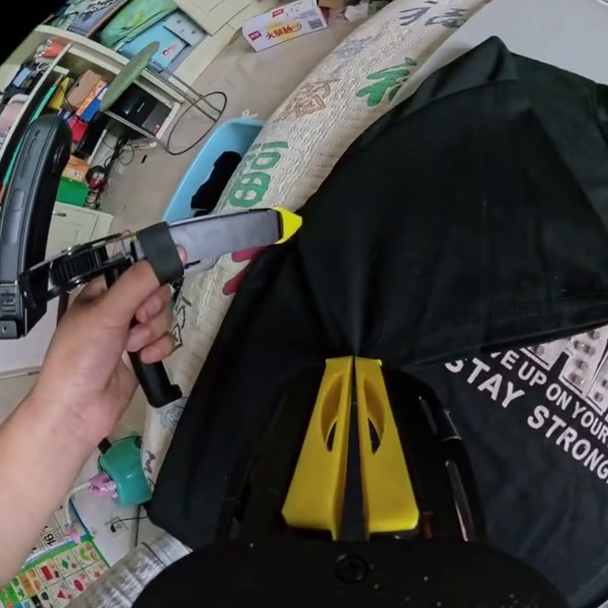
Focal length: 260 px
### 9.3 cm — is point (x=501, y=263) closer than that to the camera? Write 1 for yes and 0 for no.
0

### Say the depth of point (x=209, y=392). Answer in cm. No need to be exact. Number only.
23

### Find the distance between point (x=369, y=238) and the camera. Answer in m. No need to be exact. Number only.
0.18

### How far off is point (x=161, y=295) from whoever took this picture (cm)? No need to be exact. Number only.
17

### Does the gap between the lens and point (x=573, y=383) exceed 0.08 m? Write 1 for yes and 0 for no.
1

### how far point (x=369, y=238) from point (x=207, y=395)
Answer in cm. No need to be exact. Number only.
19

